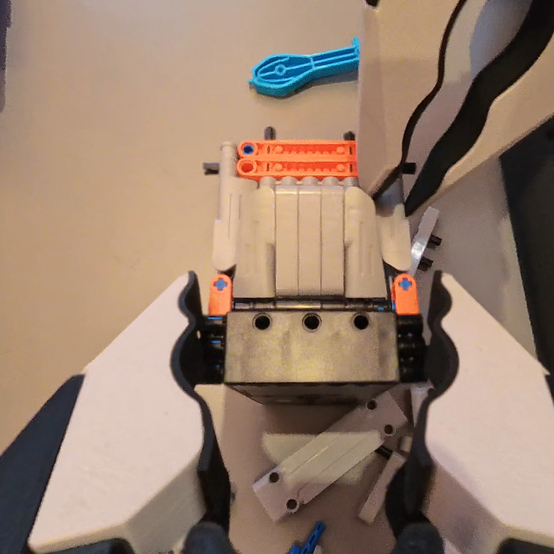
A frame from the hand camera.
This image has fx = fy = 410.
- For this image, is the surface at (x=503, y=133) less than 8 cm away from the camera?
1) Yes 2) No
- 2
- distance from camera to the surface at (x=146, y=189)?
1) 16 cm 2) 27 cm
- 2
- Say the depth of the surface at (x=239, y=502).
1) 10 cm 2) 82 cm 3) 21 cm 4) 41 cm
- 3
